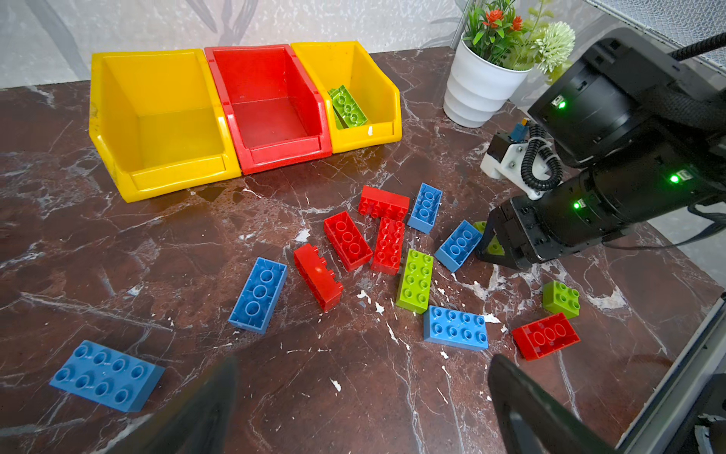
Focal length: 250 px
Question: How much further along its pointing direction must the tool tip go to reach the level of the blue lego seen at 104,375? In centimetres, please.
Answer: 6.7 centimetres.

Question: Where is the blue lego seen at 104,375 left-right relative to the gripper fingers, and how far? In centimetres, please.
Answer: 20.4 centimetres left.

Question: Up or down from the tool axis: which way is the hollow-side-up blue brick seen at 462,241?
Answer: Down.

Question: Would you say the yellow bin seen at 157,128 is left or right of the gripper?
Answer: Left.

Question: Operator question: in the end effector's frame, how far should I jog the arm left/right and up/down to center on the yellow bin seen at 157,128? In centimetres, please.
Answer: 28.9 centimetres left and 4.0 centimetres up.

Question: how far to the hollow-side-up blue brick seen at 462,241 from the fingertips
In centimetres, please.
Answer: 26.8 centimetres.

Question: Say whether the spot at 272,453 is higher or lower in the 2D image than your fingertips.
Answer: Lower.

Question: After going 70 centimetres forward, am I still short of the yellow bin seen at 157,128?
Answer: No.

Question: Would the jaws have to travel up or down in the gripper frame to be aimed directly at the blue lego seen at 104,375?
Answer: Down.

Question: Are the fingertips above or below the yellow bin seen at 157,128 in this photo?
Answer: Below.

